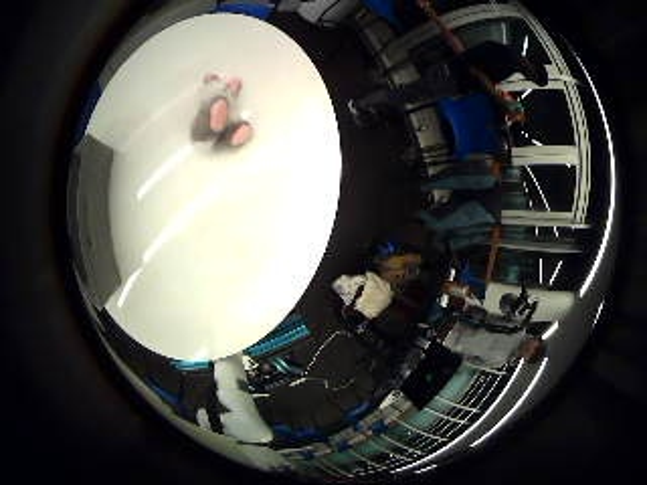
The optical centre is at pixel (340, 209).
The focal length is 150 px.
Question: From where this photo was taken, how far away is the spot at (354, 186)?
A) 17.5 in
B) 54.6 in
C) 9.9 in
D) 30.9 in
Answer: B

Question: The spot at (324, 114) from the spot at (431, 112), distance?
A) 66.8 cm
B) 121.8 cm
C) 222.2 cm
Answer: C

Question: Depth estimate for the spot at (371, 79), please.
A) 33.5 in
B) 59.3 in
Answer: B

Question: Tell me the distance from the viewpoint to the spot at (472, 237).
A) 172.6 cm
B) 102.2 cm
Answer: B

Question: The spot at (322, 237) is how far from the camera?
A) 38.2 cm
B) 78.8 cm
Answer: A

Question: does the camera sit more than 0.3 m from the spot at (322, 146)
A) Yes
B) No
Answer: A

